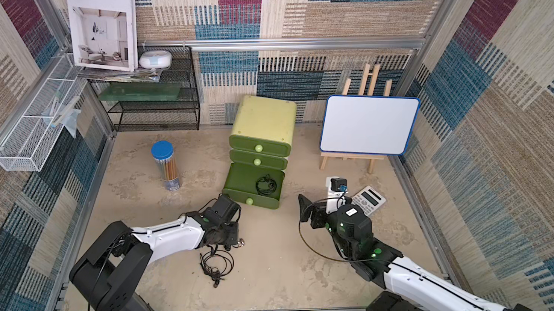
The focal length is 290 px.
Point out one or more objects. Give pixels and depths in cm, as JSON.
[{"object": "black earphones round coil", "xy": [265, 184], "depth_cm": 103.3}, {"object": "black earphones large loop", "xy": [257, 182], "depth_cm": 103.5}, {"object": "green sheet on shelf", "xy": [111, 92], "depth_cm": 102.2}, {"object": "green three-drawer cabinet", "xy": [260, 138], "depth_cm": 89.5}, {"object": "small whiteboard on easel", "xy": [355, 126], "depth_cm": 99.6}, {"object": "white calculator", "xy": [370, 201], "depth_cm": 98.2}]
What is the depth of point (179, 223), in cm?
60.2
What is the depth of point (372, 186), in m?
1.03
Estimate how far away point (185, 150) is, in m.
1.17
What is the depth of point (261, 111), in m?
0.97
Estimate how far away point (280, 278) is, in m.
0.84
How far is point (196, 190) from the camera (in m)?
1.04
